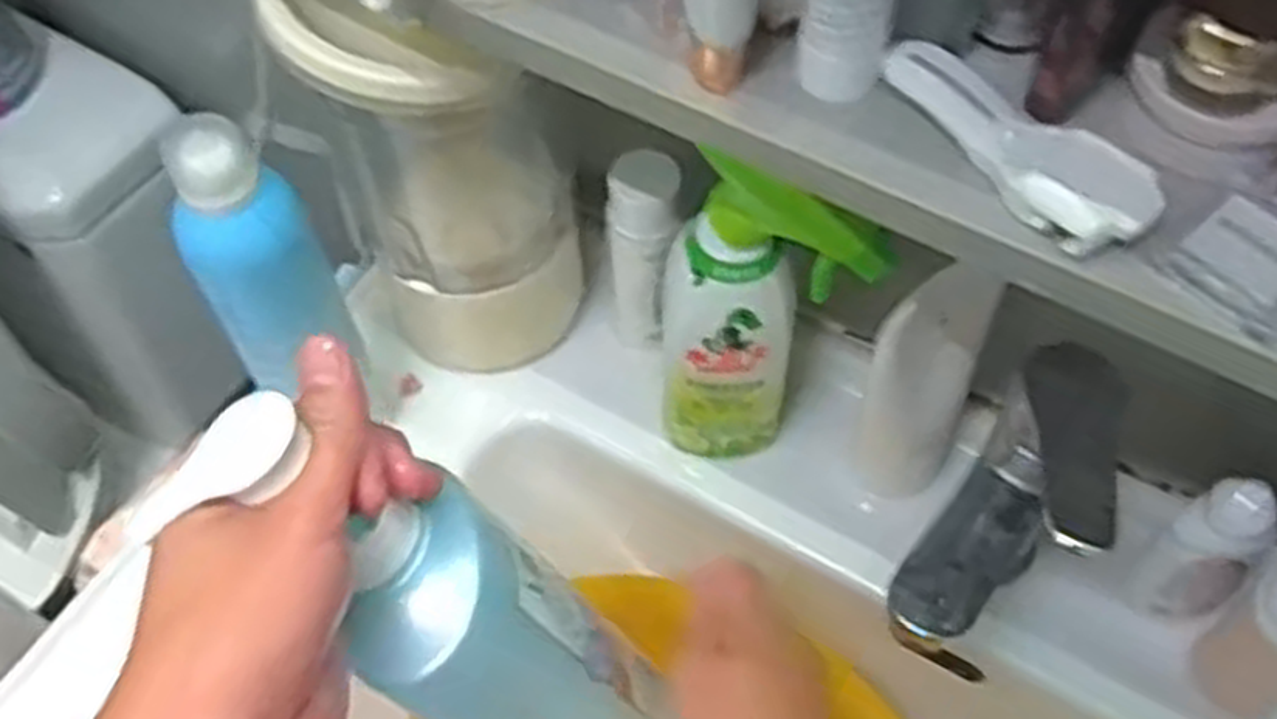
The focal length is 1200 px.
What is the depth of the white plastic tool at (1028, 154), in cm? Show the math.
Edge pixels: (882, 61), (1156, 221)
Physical size parallel to the image plane ≈ 10.1 cm
Size in pixels = √((1156 - 882)² + (221 - 61)²) = 317 px
Depth = focal length × physical size / size in pixels = 1200 × 10.1 / 317 = 38.2 cm
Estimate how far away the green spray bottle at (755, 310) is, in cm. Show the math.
Edge pixels: (801, 190), (680, 450)
Physical size parallel to the image plane ≈ 14.1 cm
Size in pixels = √((801 - 680)² + (450 - 190)²) = 287 px
Depth = focal length × physical size / size in pixels = 1200 × 14.1 / 287 = 59.0 cm
